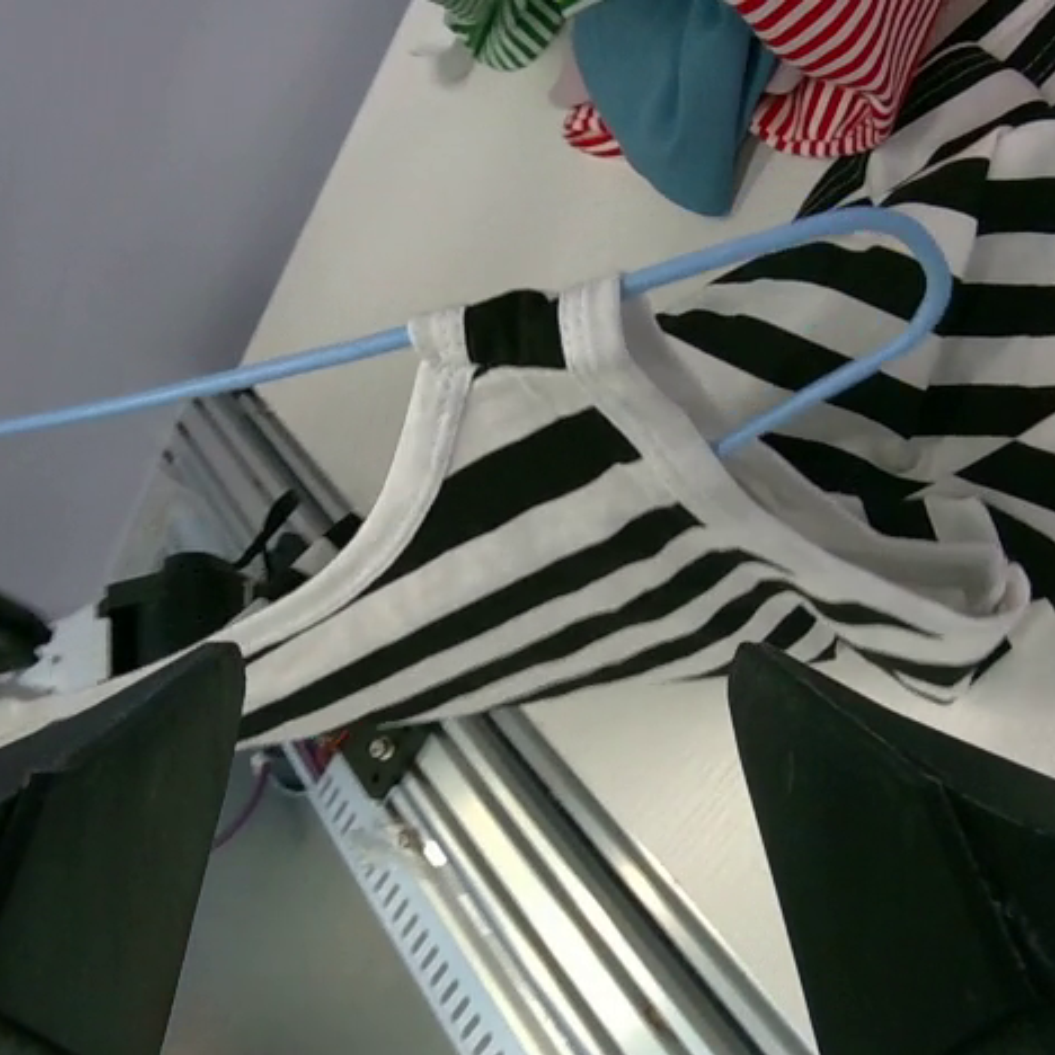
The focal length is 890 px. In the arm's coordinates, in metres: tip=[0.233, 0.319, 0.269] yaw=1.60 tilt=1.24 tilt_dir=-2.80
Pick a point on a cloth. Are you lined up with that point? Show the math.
Cloth: pixel (672, 68)
Going straight down, the gripper lands at: (943, 717)
Error right in the image ~ -0.062 m
Error up in the image ~ 0.295 m
Image right, in the arm's axes = (cos(yaw), sin(yaw)) = (cos(1.60), sin(1.60)) = (-0.029, 1.000)
Image up, in the arm's axes = (-sin(yaw), cos(yaw)) = (-1.000, -0.029)
Move = error right * image right + error up * image up = -0.062 * (-0.029, 1.000) + 0.295 * (-1.000, -0.029) = (-0.293, -0.071) m
Goal = tip + move = (0.233, 0.319) + (-0.293, -0.071) = (-0.060, 0.248) m
Distance to move = sqrt((-0.293)**2 + (-0.071)**2) = 0.301 m
Lined up (within 0.02 m)? 0.301 >= 0.02, so no
